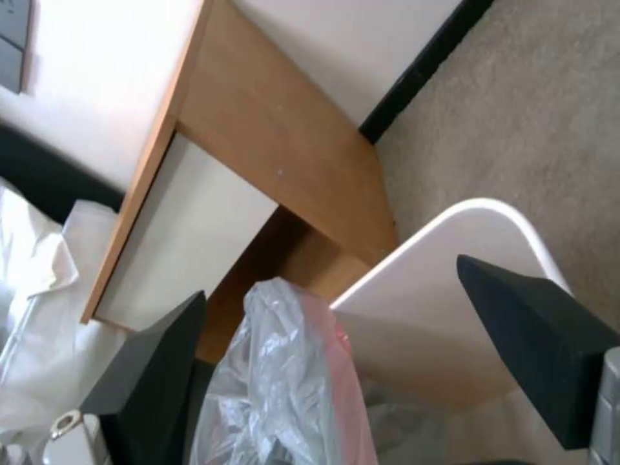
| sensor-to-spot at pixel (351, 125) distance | 0.714 m. |
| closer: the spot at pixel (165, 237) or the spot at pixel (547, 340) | The spot at pixel (547, 340). |
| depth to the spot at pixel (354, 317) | 0.290 m. |
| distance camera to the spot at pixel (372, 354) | 0.340 m. |
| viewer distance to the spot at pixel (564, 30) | 0.474 m. |
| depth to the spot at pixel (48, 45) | 0.595 m. |
